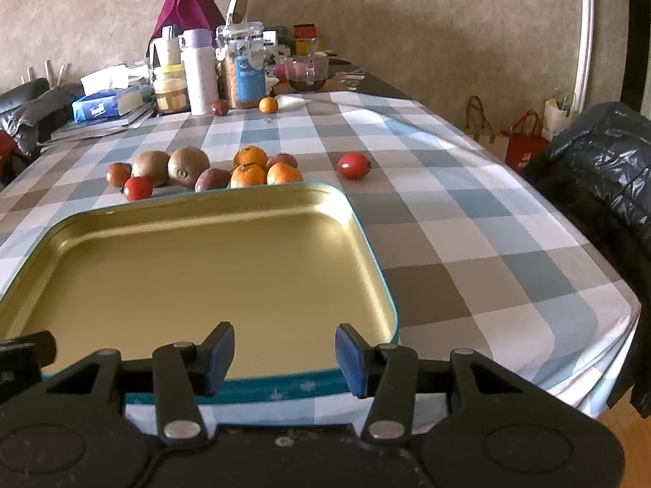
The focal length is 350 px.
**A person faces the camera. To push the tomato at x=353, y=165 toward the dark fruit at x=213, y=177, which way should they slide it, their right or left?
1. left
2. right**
2

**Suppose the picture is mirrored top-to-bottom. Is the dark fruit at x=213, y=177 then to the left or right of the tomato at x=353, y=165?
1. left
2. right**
1

